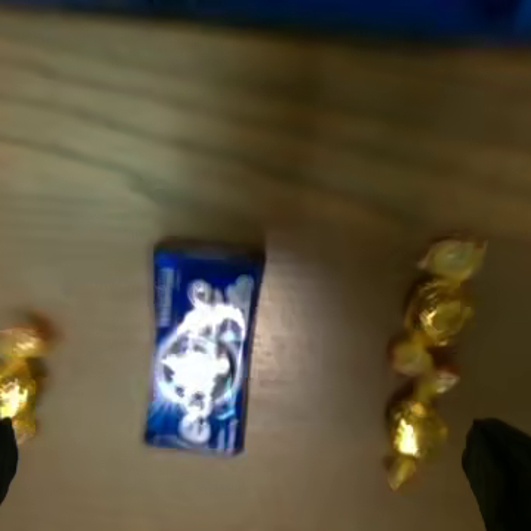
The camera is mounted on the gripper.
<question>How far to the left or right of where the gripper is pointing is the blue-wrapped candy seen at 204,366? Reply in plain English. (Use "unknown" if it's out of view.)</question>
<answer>Just about 1.6 centimeters to the left.</answer>
